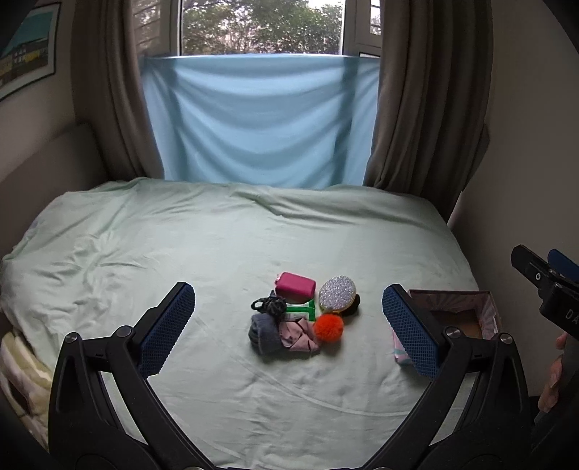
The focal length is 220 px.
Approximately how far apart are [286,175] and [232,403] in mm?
923

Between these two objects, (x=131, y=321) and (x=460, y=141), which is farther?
(x=460, y=141)

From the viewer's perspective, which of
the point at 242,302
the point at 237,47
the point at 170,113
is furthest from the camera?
the point at 170,113

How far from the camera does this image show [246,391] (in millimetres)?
354

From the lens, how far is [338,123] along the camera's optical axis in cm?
87.6

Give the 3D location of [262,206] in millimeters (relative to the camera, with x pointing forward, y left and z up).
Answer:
(852, 93, 81)

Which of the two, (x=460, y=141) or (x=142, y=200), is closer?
(x=460, y=141)

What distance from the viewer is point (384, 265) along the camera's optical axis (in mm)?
645

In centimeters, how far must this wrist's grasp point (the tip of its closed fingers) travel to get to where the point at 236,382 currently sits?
38.3

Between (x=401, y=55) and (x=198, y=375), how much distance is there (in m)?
1.115

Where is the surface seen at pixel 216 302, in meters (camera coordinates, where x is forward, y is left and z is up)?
(0.522, 0.180, -0.189)

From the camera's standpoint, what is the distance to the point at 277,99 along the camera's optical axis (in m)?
0.832

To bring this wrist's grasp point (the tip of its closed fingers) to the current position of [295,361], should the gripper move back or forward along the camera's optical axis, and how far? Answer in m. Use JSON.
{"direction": "forward", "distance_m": 0.285}

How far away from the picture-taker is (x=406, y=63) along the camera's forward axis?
0.549 meters

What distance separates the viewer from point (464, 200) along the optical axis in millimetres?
759

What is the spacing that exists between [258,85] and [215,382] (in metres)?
1.023

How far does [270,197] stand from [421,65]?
79.4cm

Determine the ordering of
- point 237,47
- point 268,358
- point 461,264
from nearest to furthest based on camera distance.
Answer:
point 268,358, point 461,264, point 237,47

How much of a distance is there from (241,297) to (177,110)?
889 millimetres

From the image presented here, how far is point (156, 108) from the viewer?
2.667 feet

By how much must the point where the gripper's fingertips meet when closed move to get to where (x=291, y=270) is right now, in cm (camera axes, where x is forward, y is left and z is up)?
(49.1, -1.4, -8.8)

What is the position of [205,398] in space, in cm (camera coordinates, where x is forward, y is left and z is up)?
(32.6, 16.6, -34.7)

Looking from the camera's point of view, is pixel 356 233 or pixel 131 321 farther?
pixel 356 233

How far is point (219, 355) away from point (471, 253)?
3.226ft

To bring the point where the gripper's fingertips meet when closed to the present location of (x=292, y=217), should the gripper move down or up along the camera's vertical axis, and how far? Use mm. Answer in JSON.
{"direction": "up", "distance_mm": 70}

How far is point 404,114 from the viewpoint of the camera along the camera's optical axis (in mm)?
657

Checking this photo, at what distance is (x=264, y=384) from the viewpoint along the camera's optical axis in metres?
0.368
